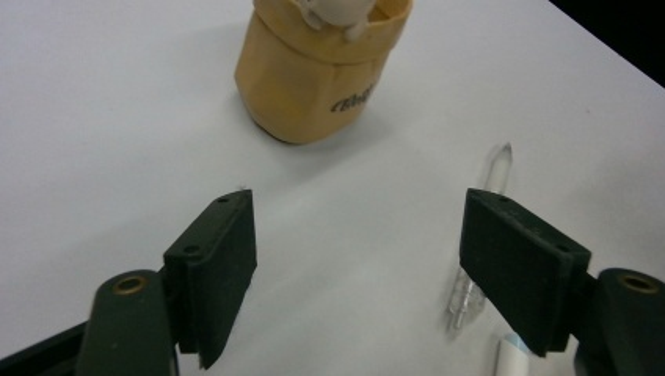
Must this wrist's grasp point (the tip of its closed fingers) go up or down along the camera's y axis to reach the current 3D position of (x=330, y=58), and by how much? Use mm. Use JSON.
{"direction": "up", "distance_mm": 66}

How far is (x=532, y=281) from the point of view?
7.4 centimetres

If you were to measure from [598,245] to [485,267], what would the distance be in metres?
0.194

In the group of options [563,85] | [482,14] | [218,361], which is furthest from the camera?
[482,14]

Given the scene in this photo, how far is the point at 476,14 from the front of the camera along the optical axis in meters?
0.361

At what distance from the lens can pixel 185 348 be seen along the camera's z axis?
0.229 feet

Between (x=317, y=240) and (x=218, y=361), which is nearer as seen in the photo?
(x=218, y=361)

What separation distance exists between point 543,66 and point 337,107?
0.274m

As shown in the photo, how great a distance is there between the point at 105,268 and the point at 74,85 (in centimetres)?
11.1

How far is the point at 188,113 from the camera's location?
0.642 feet

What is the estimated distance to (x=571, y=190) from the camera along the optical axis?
250 mm

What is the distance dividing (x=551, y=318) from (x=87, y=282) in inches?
6.32

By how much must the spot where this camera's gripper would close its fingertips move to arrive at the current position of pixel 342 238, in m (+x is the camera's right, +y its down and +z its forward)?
(-0.004, 0.019, 0.066)

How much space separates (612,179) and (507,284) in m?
0.262

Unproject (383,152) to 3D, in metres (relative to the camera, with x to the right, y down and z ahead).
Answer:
(0.033, -0.023, 0.220)

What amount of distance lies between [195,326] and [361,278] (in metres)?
0.112

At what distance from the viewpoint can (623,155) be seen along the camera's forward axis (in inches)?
11.45

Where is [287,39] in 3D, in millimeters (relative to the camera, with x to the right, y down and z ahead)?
(-20, -66, 152)

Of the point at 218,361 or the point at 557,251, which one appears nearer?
the point at 557,251

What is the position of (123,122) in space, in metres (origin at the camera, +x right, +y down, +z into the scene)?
(-0.112, -0.035, 0.181)

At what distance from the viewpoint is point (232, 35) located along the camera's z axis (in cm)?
24.3

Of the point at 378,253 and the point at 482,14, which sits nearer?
the point at 378,253

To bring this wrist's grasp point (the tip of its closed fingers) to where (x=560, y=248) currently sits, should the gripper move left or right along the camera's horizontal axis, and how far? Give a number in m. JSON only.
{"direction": "right", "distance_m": 0.037}

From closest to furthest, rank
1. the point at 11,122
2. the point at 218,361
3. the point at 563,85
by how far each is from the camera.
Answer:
the point at 218,361, the point at 11,122, the point at 563,85

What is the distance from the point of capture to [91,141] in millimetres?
171

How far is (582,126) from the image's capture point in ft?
0.982

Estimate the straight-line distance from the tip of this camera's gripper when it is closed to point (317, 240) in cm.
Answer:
6.7
